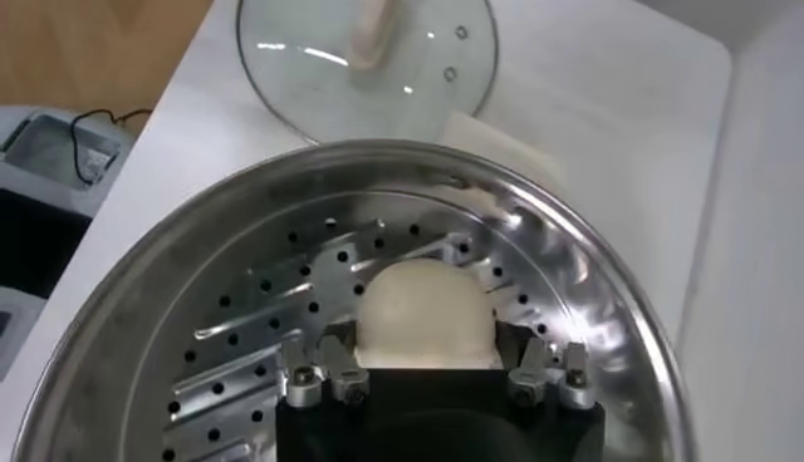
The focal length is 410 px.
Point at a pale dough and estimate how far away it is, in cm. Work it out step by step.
Pixel: (423, 314)
Opposite edges: (357, 314), (494, 314)
Span in the image = 494 - 357 = 137 px
True span: about 7.6 cm
Depth = focal length * true span / span in the image = 410 * 7.6 / 137 = 22.7 cm
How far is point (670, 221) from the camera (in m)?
0.47
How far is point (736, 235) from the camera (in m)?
0.43
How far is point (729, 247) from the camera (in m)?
0.44
